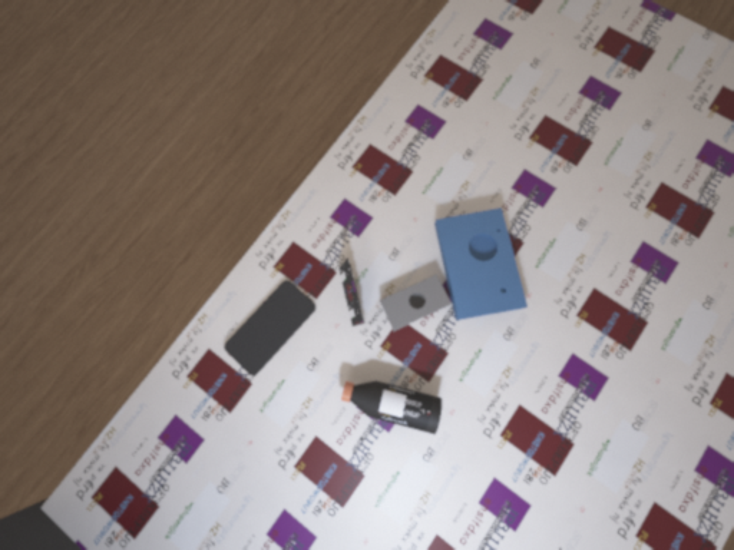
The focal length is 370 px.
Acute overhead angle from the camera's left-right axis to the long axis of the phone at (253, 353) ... 48 deg
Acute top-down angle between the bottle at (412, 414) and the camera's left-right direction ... 14 deg
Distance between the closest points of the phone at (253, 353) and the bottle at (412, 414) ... 115 mm
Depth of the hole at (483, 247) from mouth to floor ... 14 mm
